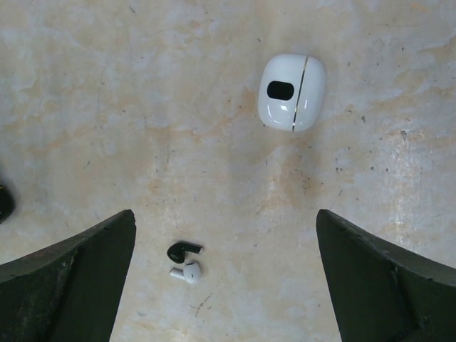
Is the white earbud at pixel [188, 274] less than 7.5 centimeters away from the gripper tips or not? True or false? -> false
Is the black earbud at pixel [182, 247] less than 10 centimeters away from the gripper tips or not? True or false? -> false
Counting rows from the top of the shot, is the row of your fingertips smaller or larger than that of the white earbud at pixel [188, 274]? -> smaller
